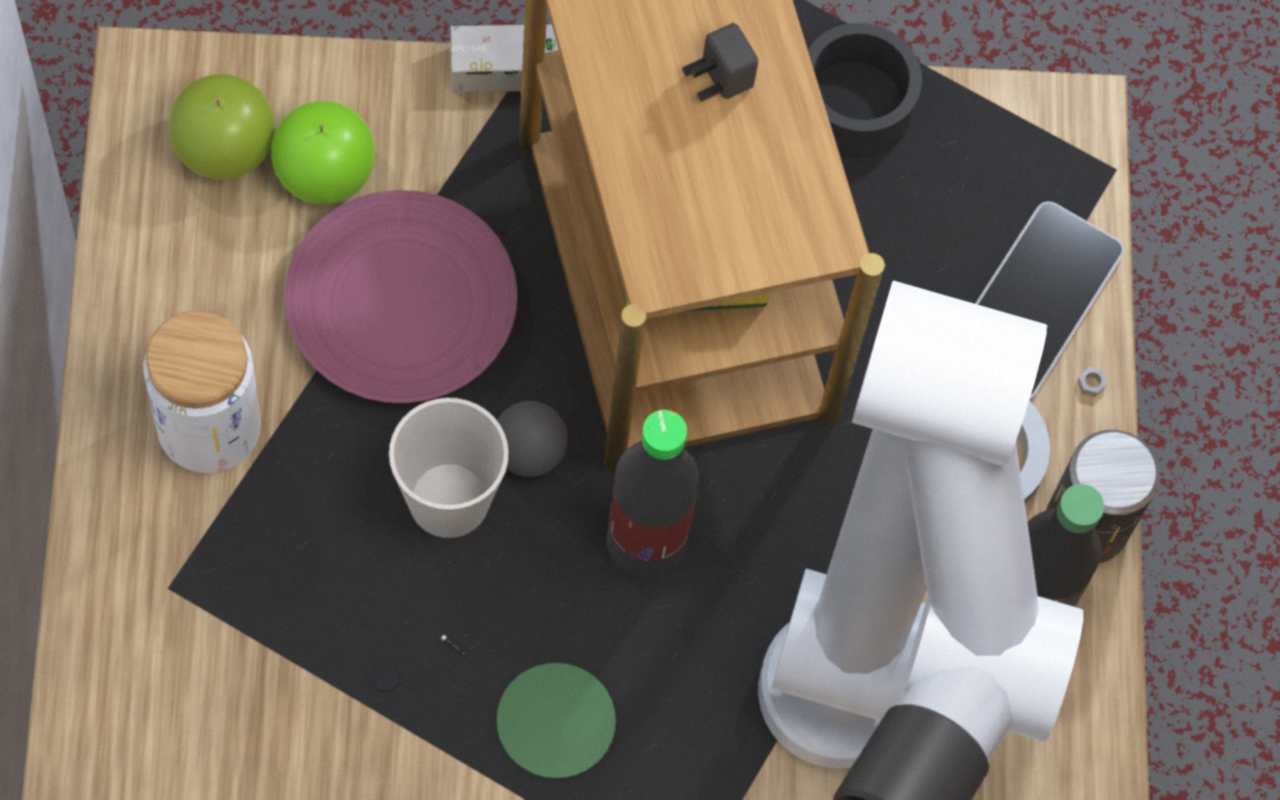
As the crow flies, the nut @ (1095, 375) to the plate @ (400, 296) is 1.8 ft.
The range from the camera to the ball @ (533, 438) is 8.1 ft.
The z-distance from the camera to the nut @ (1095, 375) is 8.4 ft.
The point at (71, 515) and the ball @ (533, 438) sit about 1.2 ft from each other.
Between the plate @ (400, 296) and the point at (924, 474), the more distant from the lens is the plate @ (400, 296).
